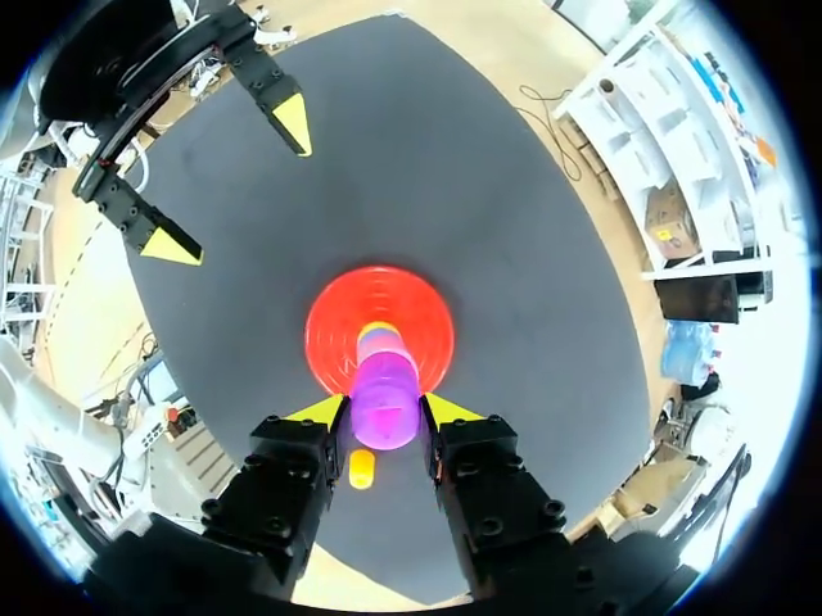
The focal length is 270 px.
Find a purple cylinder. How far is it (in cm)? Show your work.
Pixel: (387, 385)
Opposite edges: (352, 400), (418, 400)
Apparent size = 418 − 352 = 66 px
Physical size ≈ 2.5 cm
Depth = focal length × physical size / apparent size = 270 × 2.5 / 66 = 10.2 cm
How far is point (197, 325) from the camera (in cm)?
30.0
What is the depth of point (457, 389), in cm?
32.8
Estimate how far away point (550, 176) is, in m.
0.336
